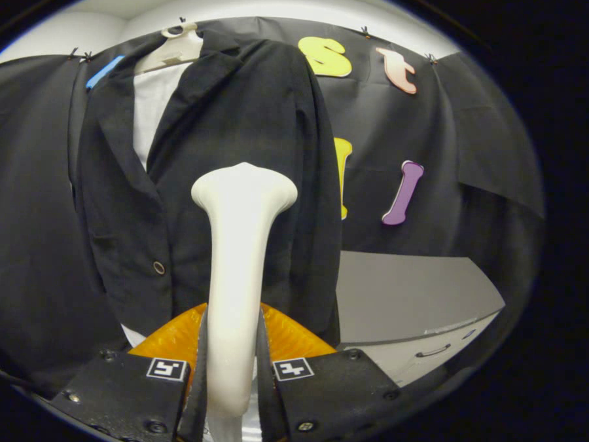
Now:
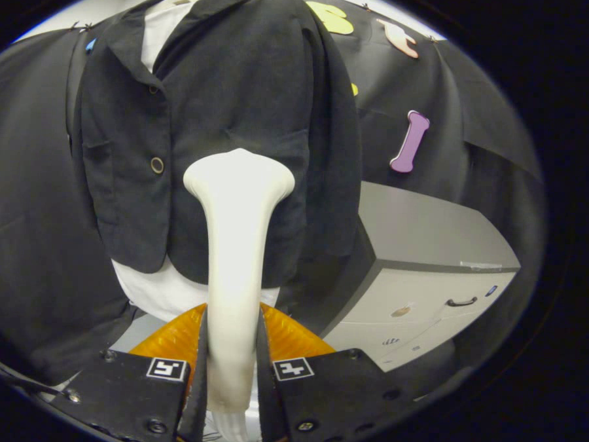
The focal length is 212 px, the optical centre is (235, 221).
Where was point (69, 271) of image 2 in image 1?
[72, 311]
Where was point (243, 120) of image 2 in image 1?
hidden
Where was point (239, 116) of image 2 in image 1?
hidden
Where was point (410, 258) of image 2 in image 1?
[374, 338]
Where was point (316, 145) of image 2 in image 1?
[299, 249]
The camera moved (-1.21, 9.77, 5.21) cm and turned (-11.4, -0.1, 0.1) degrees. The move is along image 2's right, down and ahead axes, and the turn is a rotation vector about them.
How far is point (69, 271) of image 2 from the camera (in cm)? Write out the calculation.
In image 1: (72, 311)
Lens distortion: too large to triangulate
Depth ≈ 79.6 cm
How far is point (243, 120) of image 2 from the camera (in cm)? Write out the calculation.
In image 1: hidden, so can't triangulate
Depth ≈ 21.0 cm
